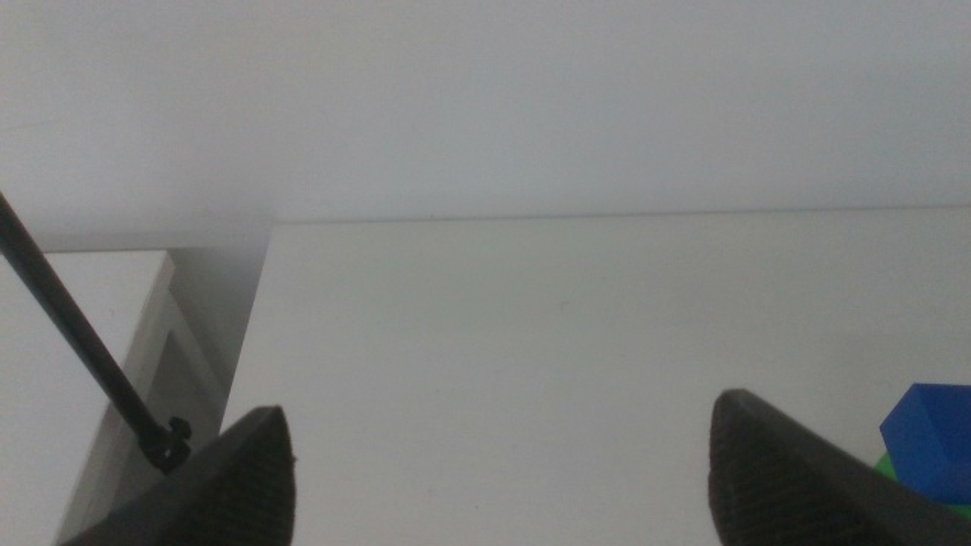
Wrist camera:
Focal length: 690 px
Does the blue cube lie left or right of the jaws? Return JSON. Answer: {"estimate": "right"}
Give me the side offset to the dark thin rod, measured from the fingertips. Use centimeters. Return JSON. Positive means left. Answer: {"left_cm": 29.9}
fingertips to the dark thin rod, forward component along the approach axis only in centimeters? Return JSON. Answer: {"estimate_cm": 31.8}
